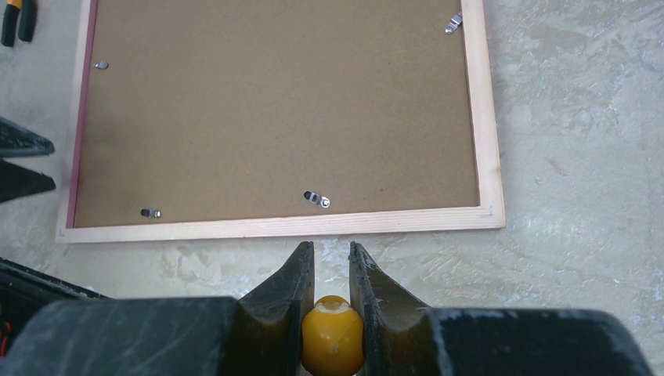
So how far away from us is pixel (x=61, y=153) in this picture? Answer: Estimated at 40.4cm.
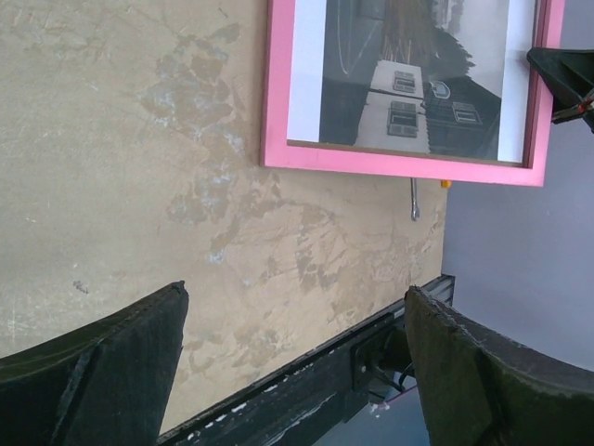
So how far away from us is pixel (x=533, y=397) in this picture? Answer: Estimated at 6.0cm.
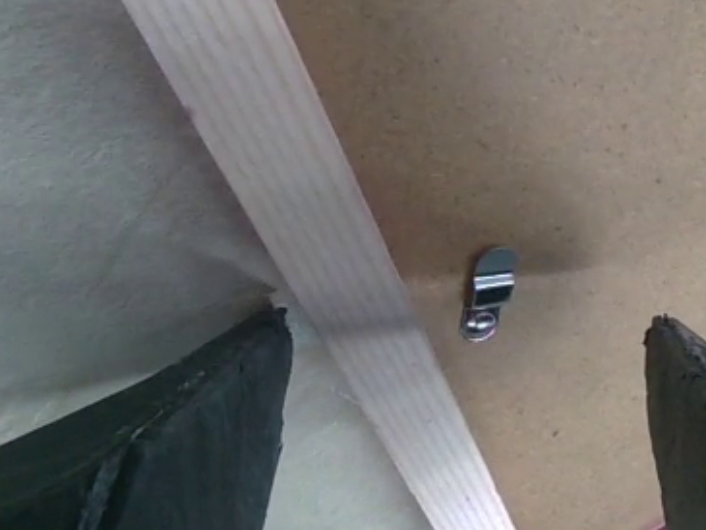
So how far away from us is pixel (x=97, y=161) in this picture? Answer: Estimated at 12.6cm.
